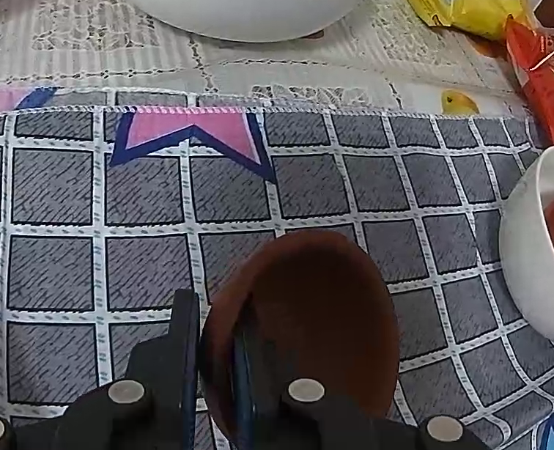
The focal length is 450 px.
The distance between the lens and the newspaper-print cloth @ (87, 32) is 23.5 cm.
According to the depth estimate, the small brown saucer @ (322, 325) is 13.2 cm from the camera.
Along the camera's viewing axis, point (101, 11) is 24.7 cm out.
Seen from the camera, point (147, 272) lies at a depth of 18.5 cm.
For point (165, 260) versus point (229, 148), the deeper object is point (229, 148).
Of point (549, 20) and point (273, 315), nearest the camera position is point (273, 315).
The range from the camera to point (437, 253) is 24.0 cm.
